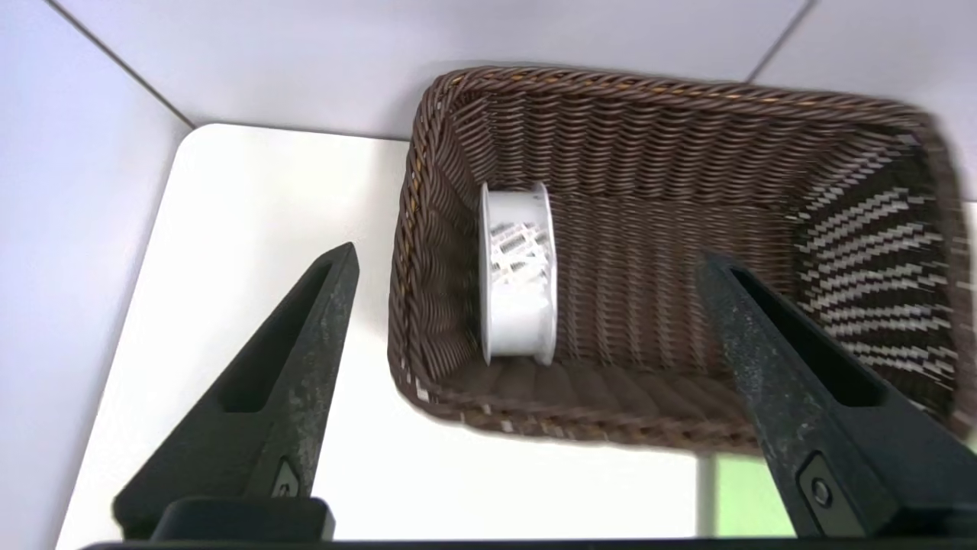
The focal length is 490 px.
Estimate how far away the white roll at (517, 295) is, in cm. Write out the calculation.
Physical size ~ 8.9 cm
Endpoints: (517, 191), (517, 355)
Apparent size = 355 - 191 = 164 px
Distance = focal length * physical size / apparent size = 490 * 8.9 / 164 = 26.6 cm
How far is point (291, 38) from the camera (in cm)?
29.8
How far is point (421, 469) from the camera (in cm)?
33.5
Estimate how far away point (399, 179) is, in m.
0.392
